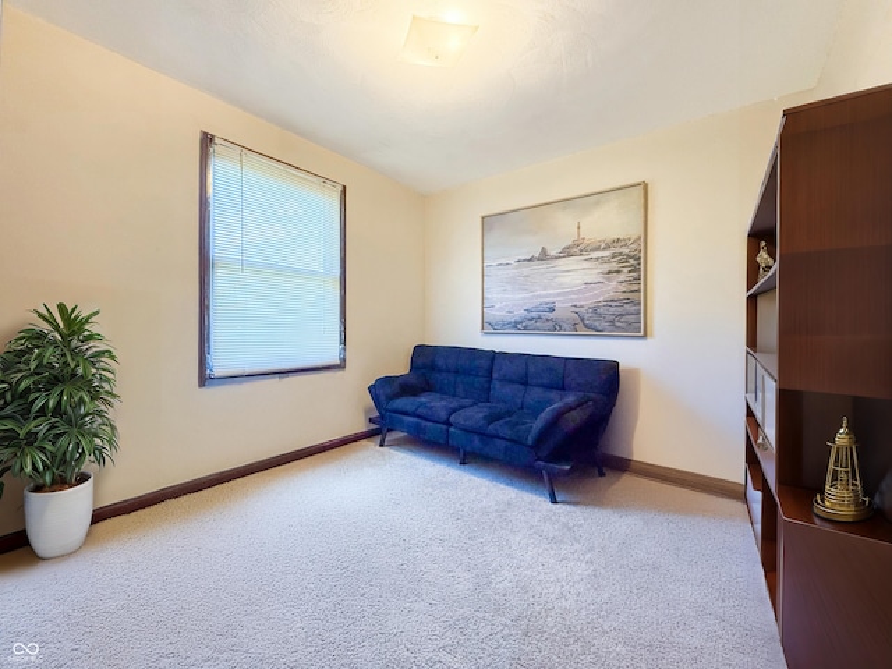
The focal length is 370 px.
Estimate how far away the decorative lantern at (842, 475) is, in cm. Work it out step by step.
Endpoints: (843, 417), (868, 517)
Physical span ≈ 29.7 cm
Apparent span = sqrt((868 - 843)^2 + (517 - 417)^2) = 103 px
Distance = focal length * physical span / apparent span = 370 * 29.7 / 103 = 106.7 cm
